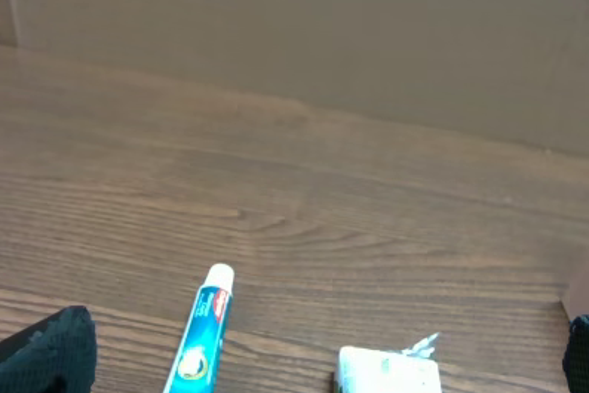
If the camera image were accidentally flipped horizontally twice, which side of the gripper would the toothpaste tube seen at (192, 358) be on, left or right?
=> Left.
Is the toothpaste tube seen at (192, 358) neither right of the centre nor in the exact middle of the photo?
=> Yes.
